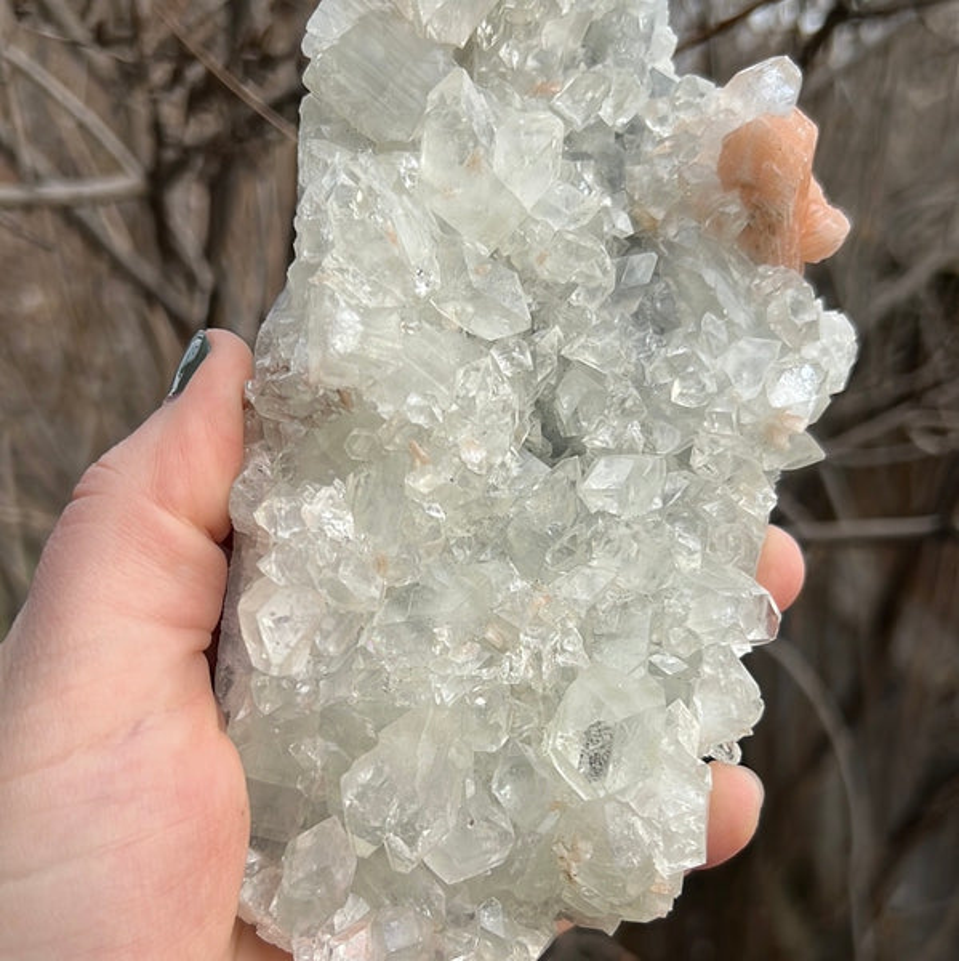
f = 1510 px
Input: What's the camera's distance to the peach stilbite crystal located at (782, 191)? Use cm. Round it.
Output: About 28 centimeters
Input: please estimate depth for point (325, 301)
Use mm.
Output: About 254 millimeters
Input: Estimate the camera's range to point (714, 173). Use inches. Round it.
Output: About 11 inches
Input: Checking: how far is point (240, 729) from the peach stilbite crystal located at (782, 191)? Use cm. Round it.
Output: About 14 centimeters
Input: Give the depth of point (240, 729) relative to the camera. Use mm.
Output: About 271 millimeters
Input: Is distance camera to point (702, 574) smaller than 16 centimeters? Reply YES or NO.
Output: NO
